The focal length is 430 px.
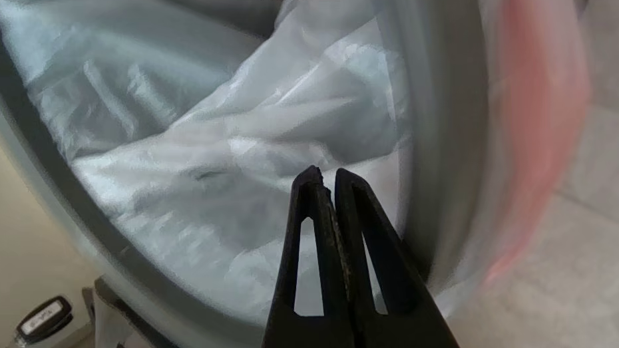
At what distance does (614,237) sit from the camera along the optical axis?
336 mm

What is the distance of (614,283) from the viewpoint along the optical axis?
0.350m

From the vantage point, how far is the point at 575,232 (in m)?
0.353

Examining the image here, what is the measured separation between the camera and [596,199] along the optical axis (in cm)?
33.3

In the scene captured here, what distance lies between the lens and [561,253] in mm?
368

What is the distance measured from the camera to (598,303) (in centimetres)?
36.5

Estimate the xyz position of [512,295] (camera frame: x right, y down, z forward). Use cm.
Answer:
(19.8, 11.9, 41.6)

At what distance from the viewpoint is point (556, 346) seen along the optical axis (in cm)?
40.9

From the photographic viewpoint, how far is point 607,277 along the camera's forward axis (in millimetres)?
352

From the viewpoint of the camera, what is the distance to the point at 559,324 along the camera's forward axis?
39.8cm
